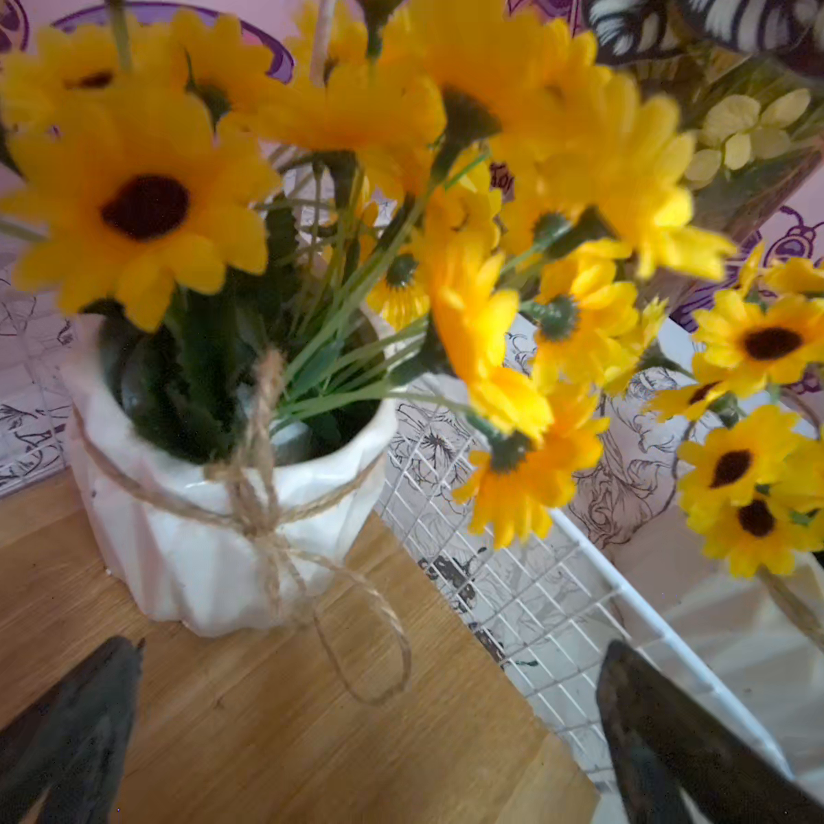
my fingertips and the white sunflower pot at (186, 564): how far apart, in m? 0.048 metres
